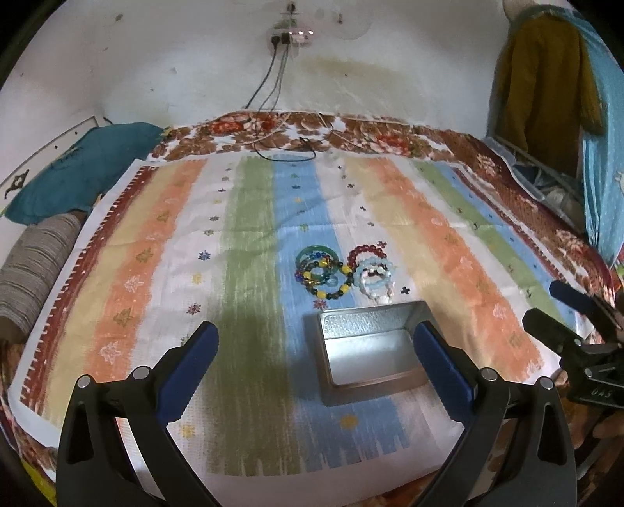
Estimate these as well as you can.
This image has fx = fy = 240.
distance from camera to the point at (193,183)?
A: 0.574 m B: 0.300 m

A: 0.574 m

distance from camera to the point at (155,271)?
A: 0.351 m B: 0.166 m C: 0.078 m

A: 0.351 m

distance from camera to the point at (314,457)?
A: 0.332 m B: 0.103 m C: 0.057 m D: 0.184 m

D: 0.184 m

